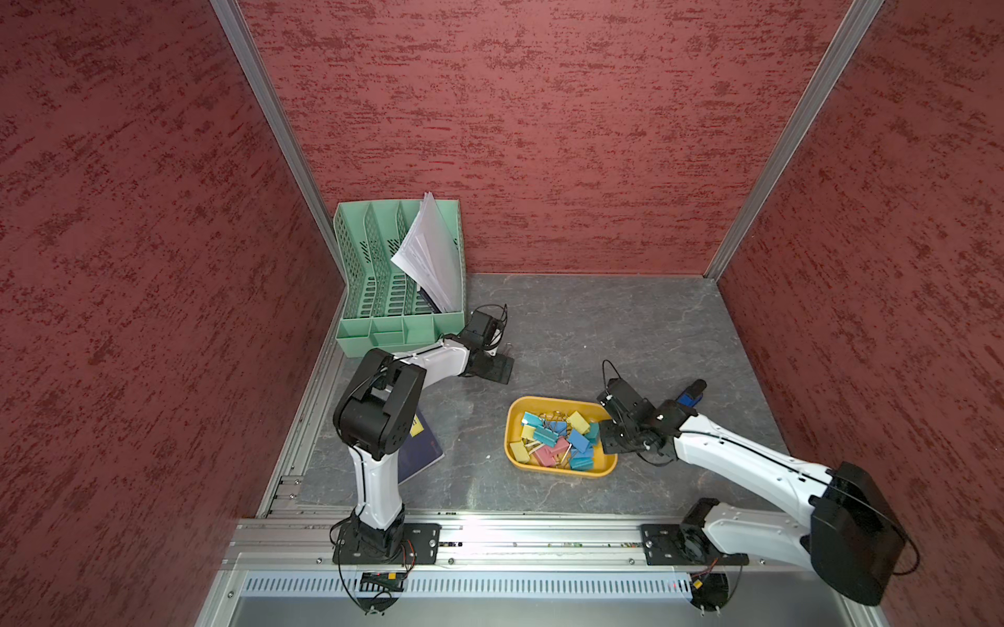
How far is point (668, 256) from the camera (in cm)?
121.3
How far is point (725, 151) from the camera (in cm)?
94.6
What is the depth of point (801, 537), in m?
0.486
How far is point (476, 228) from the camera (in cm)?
112.6
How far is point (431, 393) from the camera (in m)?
0.968
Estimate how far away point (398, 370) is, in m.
0.563
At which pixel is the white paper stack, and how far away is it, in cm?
(431, 254), 96.1 cm
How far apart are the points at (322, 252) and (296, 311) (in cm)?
21.6
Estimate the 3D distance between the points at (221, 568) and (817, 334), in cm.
132.3
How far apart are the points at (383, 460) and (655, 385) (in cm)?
72.0
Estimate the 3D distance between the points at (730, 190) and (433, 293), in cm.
84.6
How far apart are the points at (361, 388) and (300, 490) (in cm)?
47.5
